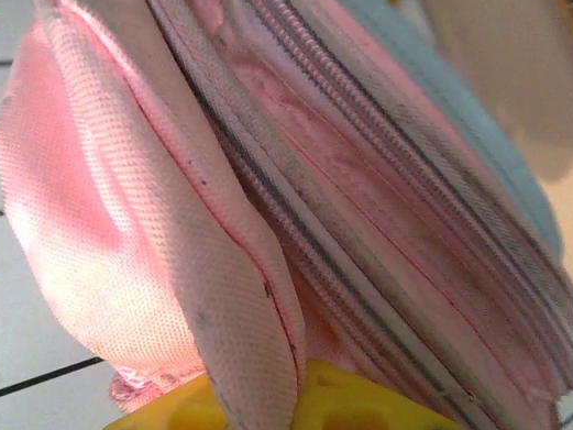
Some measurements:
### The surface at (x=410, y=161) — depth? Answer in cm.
10.5

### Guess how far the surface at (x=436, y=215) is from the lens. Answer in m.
0.107

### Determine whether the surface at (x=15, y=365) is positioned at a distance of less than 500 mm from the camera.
Yes.

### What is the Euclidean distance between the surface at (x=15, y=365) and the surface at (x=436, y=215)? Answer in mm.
237

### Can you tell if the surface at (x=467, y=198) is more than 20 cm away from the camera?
No.

